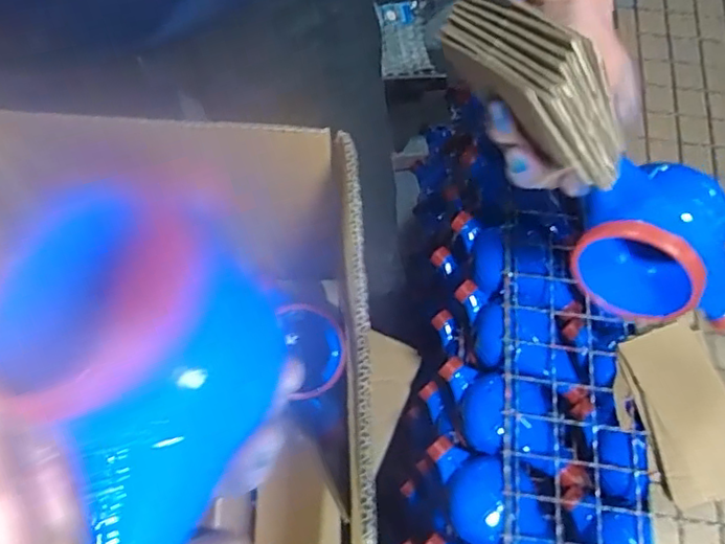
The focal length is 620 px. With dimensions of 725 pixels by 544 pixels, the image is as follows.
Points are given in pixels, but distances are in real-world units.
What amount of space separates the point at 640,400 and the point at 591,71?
1.181 feet

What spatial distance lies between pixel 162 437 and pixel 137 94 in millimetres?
325

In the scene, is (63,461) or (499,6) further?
(499,6)

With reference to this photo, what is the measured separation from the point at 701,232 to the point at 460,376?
0.965ft

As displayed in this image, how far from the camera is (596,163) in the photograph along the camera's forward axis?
33.6 centimetres

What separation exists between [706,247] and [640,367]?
230 mm

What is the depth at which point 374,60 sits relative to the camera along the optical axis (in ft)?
1.942

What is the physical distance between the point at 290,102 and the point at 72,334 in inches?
14.52

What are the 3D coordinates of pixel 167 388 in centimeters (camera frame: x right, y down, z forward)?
(-6.7, 4.0, 21.1)

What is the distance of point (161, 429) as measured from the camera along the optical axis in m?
0.206

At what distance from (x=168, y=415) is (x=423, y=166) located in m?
0.979

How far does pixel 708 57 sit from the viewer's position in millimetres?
724

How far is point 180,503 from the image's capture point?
0.662 ft

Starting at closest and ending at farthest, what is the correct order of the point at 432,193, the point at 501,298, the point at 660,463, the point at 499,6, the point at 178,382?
the point at 178,382
the point at 499,6
the point at 660,463
the point at 501,298
the point at 432,193

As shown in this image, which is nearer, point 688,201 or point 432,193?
point 688,201

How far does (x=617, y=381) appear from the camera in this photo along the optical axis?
23.17 inches

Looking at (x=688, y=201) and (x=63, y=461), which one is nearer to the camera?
(x=63, y=461)

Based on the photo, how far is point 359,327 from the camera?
36.3cm

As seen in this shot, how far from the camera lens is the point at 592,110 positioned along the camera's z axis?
329 millimetres

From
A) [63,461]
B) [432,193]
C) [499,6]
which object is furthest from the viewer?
[432,193]

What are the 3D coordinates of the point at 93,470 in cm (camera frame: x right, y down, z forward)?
(-8.5, 6.3, 19.4)

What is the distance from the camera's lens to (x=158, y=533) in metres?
0.194

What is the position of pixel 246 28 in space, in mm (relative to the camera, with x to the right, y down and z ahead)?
(-91, -190, 493)
